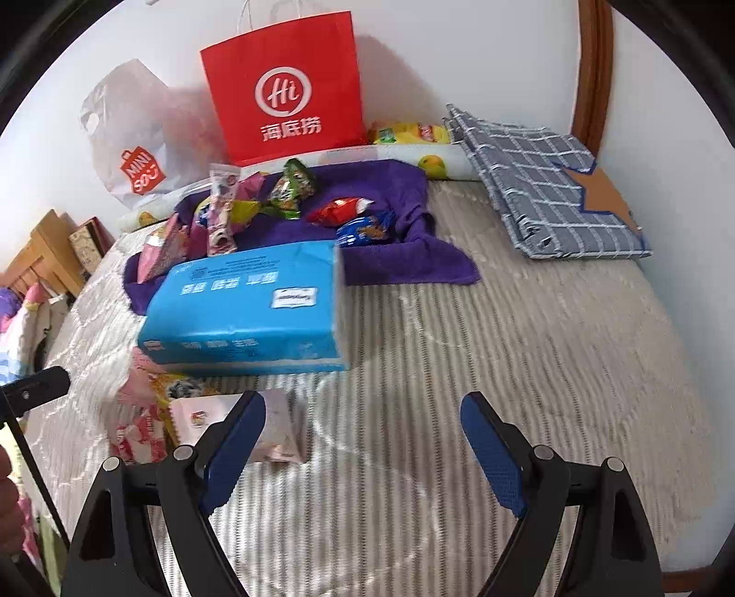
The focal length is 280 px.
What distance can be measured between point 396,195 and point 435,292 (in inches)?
5.64

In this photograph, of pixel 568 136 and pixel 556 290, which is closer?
pixel 556 290

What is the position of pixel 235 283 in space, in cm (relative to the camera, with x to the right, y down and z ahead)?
(-8.6, -2.4, 17.6)

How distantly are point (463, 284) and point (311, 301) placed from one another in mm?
143

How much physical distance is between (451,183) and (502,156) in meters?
0.10

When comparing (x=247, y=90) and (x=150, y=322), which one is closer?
(x=150, y=322)

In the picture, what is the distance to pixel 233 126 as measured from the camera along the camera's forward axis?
0.34 metres

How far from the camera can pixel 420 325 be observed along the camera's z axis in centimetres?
21.8

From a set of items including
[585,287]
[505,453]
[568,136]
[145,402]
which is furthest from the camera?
[568,136]

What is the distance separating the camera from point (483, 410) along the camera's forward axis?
93 mm

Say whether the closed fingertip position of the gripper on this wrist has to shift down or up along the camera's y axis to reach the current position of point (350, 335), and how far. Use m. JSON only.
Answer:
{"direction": "up", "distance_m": 0.023}

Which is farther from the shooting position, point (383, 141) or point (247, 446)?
point (383, 141)

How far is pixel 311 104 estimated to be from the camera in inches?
12.50

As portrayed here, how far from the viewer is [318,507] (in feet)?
0.46

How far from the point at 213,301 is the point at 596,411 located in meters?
0.29

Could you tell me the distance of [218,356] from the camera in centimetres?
17.1

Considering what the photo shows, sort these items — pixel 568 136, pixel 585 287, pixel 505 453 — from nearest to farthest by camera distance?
pixel 505 453, pixel 585 287, pixel 568 136

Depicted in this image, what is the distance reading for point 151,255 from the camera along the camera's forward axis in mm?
226

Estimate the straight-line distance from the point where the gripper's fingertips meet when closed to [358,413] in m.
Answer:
0.05

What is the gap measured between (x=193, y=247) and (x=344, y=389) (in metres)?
0.24

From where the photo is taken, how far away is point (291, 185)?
1.018ft

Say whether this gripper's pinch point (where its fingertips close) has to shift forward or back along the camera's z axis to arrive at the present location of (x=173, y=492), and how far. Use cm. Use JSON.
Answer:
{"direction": "back", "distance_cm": 8.0}

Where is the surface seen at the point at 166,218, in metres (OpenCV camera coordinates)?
(-0.359, -0.182, 0.400)

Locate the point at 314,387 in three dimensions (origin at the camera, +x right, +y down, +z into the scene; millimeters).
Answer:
(-34, 48, 192)

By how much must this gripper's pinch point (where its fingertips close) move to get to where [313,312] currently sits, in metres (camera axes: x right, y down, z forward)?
(-0.029, -0.040, 0.029)

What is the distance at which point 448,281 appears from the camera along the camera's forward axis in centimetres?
23.9

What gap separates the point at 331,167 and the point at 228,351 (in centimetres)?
29.7
